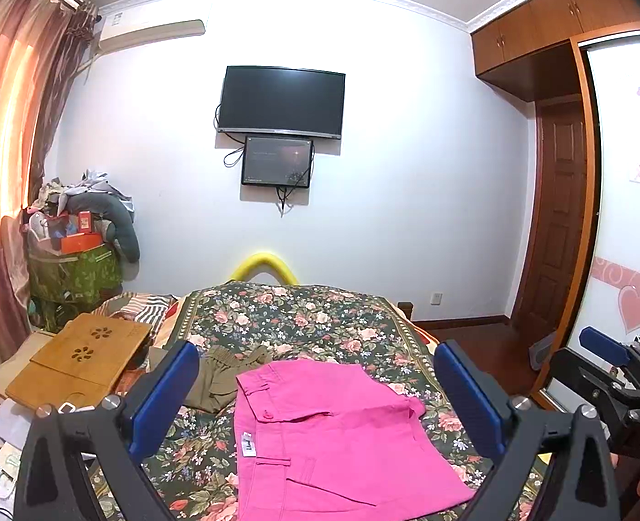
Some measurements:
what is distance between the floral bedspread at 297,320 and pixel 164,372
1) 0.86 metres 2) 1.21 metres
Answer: 1
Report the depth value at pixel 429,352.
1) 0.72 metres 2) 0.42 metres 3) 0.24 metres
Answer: 1
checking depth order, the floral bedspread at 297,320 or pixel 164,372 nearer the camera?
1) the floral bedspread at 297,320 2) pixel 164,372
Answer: 2
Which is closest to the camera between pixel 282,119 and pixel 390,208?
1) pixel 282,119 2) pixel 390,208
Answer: 1
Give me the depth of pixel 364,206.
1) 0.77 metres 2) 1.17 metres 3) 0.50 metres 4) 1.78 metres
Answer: 4
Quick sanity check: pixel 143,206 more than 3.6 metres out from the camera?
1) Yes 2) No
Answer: 2
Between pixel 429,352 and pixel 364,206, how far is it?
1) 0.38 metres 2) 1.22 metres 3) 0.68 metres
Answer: 2
